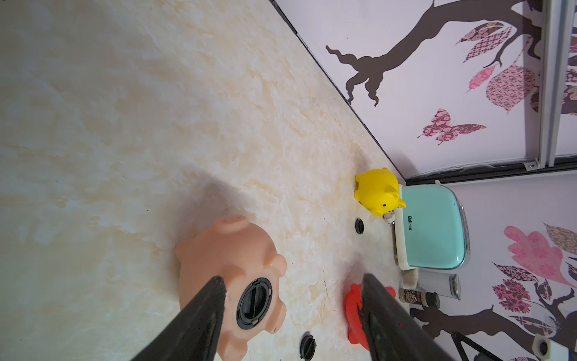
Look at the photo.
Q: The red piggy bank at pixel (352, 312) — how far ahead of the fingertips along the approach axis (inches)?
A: Close to 7.6 in.
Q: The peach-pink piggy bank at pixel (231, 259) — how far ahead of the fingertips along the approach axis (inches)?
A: Close to 2.7 in.
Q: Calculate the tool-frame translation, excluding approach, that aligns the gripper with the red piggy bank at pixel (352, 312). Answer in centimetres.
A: It's 13.1 cm right and 34.8 cm down in the gripper's frame.
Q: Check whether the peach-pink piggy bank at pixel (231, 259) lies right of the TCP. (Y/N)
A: N
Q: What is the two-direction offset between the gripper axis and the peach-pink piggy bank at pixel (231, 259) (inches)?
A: Go 2.1 in left and 2.4 in down.
